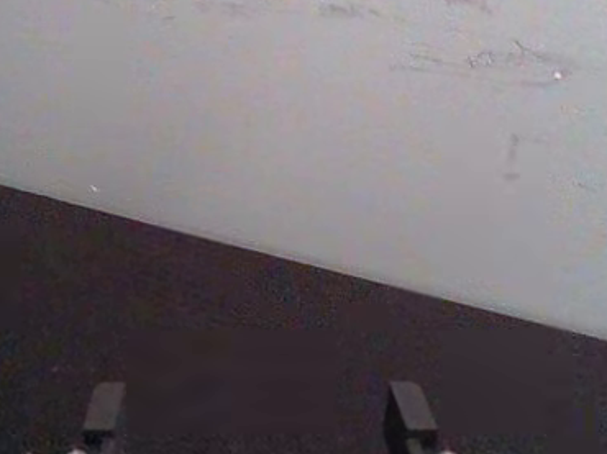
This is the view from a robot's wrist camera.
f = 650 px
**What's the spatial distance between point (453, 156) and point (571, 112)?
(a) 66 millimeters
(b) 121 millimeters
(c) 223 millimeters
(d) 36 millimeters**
(a)

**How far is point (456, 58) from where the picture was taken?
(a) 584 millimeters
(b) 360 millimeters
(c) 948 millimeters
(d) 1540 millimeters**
(b)

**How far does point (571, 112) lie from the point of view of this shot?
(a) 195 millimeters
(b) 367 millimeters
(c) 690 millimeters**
(b)

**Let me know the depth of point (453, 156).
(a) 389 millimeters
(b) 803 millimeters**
(a)

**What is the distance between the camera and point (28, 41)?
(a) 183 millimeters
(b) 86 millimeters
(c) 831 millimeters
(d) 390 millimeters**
(d)

